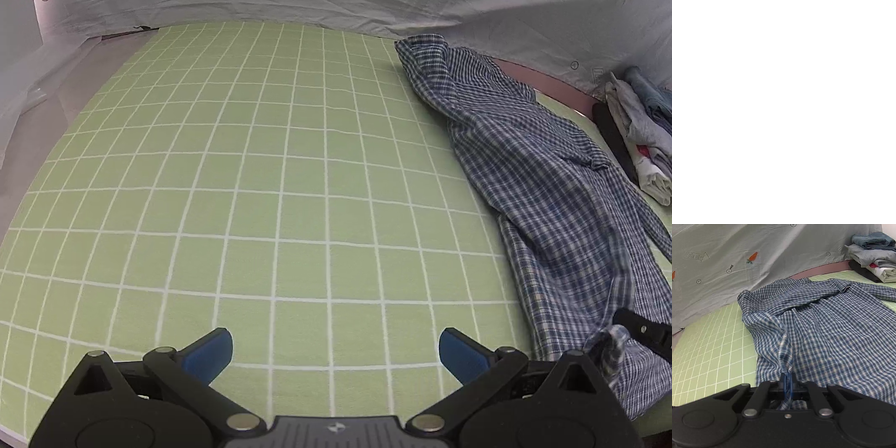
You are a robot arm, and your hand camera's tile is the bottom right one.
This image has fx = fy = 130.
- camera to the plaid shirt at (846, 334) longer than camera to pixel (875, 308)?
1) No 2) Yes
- 1
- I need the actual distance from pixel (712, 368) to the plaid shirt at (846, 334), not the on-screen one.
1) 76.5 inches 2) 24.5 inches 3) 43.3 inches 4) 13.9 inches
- 4
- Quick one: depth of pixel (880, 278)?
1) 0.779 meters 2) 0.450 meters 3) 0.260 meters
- 2
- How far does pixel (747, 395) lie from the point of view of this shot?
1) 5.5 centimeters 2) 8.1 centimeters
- 2
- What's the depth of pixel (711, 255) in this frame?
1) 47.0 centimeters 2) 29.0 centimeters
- 1
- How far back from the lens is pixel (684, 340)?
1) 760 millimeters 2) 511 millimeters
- 2
